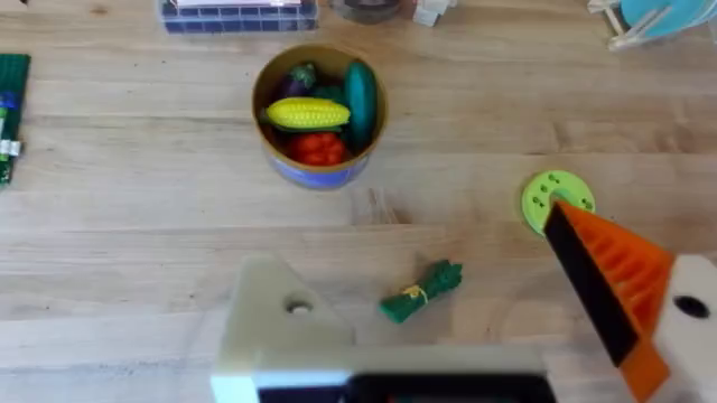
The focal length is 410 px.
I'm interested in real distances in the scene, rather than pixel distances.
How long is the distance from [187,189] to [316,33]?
0.27 m

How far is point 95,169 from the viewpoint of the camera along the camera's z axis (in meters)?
0.47

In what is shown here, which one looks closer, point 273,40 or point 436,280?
point 436,280

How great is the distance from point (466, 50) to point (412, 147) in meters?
0.17

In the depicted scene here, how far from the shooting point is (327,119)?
16.87 inches

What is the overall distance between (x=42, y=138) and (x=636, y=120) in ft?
2.53

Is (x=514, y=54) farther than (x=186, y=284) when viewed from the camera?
Yes

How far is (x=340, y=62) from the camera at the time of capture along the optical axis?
450 mm

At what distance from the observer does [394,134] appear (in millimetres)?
528

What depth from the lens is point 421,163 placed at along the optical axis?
52.2 centimetres

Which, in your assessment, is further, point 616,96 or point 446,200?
point 616,96

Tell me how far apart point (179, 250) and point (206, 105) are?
182 millimetres

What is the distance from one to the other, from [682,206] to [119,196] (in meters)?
0.72

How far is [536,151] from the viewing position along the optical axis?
54.5 cm

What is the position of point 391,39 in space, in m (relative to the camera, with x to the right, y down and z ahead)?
(0.050, -0.230, 0.567)

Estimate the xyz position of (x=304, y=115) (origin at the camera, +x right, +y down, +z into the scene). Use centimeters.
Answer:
(-5.3, -9.3, 42.2)

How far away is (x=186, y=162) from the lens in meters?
0.49

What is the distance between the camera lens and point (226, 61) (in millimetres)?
529

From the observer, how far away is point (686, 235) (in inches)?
21.19

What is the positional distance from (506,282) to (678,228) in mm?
256

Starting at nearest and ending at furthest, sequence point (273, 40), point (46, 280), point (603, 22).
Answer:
1. point (46, 280)
2. point (273, 40)
3. point (603, 22)

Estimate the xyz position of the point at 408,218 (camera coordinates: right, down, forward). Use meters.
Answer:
(0.065, 0.016, 0.500)

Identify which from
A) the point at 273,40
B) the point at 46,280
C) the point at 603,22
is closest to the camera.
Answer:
the point at 46,280
